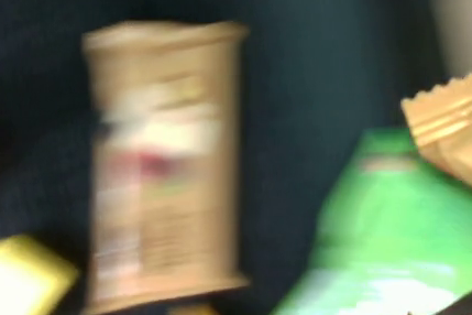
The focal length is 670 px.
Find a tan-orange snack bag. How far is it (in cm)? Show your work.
Position in the image: (163, 76)
Edges: (164, 23), (166, 298)
Apparent size = √((166 − 164)² + (298 − 23)²) = 275 px
True size ≈ 14.9 cm
Depth = focal length × true size ÷ apparent size = 670 × 14.9 ÷ 275 = 36.3 cm
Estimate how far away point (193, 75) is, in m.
0.377
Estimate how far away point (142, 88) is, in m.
0.369
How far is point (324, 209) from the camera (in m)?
0.378
